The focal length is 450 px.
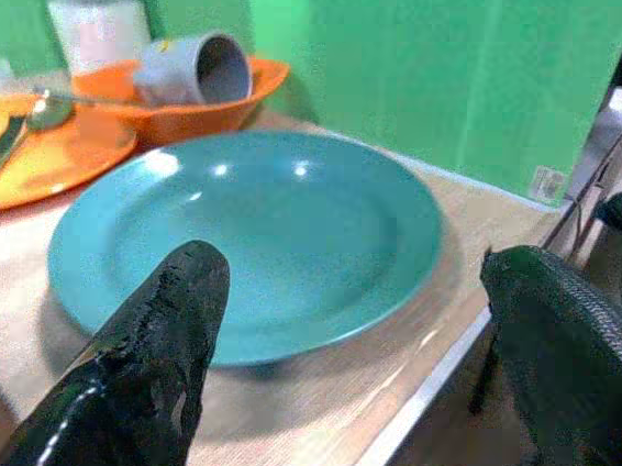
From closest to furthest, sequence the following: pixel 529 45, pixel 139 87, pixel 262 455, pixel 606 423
pixel 606 423 → pixel 262 455 → pixel 529 45 → pixel 139 87

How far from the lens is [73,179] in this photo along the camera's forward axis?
0.337 metres

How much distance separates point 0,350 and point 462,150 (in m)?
0.321

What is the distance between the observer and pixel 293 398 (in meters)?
0.202

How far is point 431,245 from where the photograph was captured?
242 millimetres

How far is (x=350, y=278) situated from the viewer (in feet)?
0.796

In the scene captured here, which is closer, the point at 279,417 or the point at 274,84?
the point at 279,417

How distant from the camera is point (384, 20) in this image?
34.7 cm

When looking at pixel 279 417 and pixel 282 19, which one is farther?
pixel 282 19

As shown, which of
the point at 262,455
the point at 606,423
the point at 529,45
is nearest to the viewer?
the point at 606,423

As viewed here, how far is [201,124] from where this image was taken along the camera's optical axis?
358 millimetres

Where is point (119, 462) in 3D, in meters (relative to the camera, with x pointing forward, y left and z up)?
(0.061, 0.026, -0.031)

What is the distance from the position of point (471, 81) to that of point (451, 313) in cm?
17.6

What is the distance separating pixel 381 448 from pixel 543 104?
24.0 cm

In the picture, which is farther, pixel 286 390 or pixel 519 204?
pixel 519 204

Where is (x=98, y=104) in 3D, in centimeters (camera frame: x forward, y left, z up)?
(35.0, 16.5, 10.0)

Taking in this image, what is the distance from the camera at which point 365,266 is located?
247 millimetres

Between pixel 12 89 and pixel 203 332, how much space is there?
593 mm

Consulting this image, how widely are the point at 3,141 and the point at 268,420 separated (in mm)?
380

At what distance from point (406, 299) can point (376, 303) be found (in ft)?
0.047

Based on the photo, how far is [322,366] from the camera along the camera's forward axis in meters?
0.214

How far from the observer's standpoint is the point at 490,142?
0.324 meters

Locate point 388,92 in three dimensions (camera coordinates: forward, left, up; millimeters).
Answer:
(369, -65, 117)
